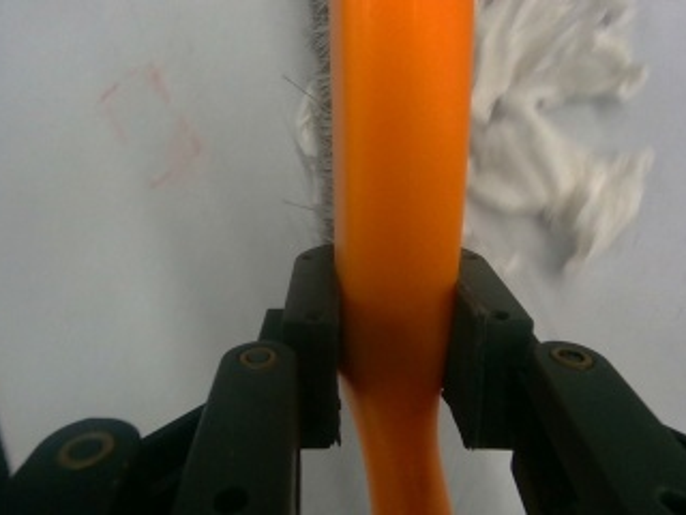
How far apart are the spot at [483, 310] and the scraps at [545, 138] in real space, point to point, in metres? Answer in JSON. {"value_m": 0.095}
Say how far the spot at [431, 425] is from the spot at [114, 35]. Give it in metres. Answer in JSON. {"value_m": 0.181}
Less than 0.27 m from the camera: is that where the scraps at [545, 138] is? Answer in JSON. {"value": true}
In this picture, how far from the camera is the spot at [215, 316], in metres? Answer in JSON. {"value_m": 0.165}
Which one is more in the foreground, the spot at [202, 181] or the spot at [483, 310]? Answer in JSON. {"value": "spot at [483, 310]"}
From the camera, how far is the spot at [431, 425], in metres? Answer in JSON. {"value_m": 0.093}
